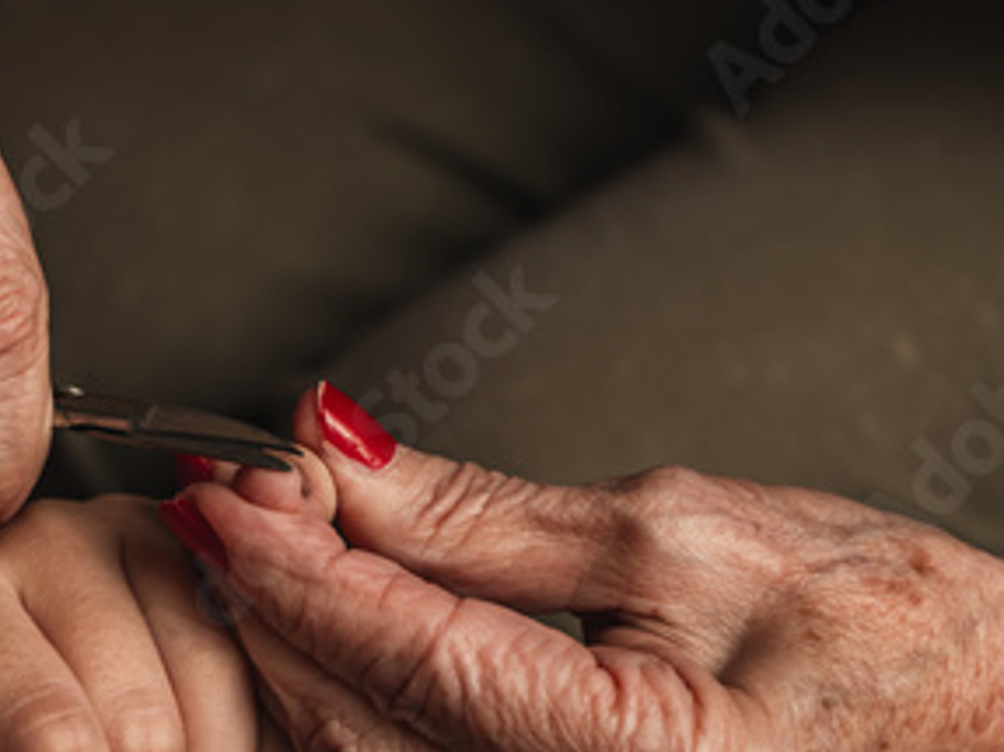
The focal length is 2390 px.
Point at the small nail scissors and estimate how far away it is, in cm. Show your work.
Pixel: (169, 428)
Edge pixels: (57, 403), (295, 452)
Span in pixels = √((295 − 57)² + (452 − 403)²) = 243 px
Physical span ≈ 3.5 cm
Distance from the camera = focal length × physical span / span in pixels = 2390 × 3.5 / 243 = 34.4 cm
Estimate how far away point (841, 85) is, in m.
0.451
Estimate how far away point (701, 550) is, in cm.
34.9
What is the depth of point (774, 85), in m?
0.463
